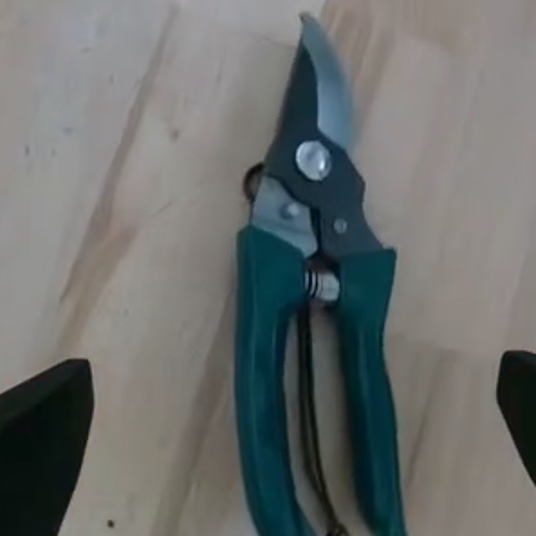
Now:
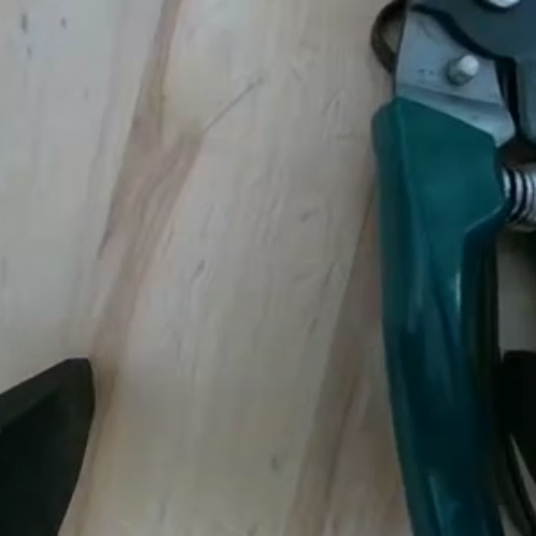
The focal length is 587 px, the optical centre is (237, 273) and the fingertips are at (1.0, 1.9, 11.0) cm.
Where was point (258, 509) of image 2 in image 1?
[148, 472]
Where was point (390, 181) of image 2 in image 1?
[243, 274]
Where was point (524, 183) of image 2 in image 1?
[316, 280]
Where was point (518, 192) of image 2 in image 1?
[313, 285]
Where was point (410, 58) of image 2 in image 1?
[261, 202]
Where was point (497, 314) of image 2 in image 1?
[311, 352]
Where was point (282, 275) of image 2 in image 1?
[176, 323]
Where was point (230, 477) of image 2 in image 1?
[132, 450]
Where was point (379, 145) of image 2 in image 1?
[239, 251]
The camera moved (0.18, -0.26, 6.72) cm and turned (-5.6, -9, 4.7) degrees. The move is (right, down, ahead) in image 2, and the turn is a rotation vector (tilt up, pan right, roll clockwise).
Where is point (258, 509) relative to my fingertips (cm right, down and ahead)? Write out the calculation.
In image 1: (148, 472)
Lens distortion: small
Without the rotation = (148, 472) rotated by (5.6, 9, -4.7) degrees = (256, 411)
Disparity in y = 411 - 509 = -98 px
Pixels from centre = 411 - 273 = 138 px
Depth = (focal length * move down - pixels from centre * move ahead) / disparity = (587 * (-0.26) - 138 * 6.72) / (-98) = (-152.62 - 927.36) / (-98) = -1079.98 / (-98) = 11.0 cm
Right of the camera = (x - centre x) * depth / focal length = (258 - 237) * 11.0 / 587 = 0.4 cm
Down from the camera = (y - centre y) * depth / focal length = (509 - 273) * 11.0 / 587 = 4.4 cm
From the fingertips = (right, down, depth) - fingertips = (0.4, 4.4, 11.0) - (1.0, 1.9, 11.0) = (-0.6, 2.5, 0.0) cm
Is that point where the fingertips would close? no
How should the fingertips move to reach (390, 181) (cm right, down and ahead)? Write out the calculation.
In image 1: (243, 274)
Lens distortion: small
Without the rotation = (243, 274) rotated by (5.6, 9, -4.7) degrees = (334, 212)
Disparity in x = 334 - 390 = -56 px
Pixels from centre = 334 - 237 = 97 px
Depth = (focal length * move right - pixels from centre * move ahead) / disparity = (587 * 0.18 - 97 * 6.72) / (-56) = (105.66 - 651.84) / (-56) = -546.18 / (-56) = 9.8 cm
Right of the camera = (x - centre x) * depth / focal length = (390 - 237) * 9.8 / 587 = 2.6 cm
Down from the camera = (y - centre y) * depth / focal length = (181 - 273) * 9.8 / 587 = -1.5 cm
From the fingertips = (right, down, depth) - fingertips = (2.6, -1.5, 9.8) - (1.0, 1.9, 11.0) = (1.6, -3.4, -1.2) cm
Is that point where the fingertips would close? no
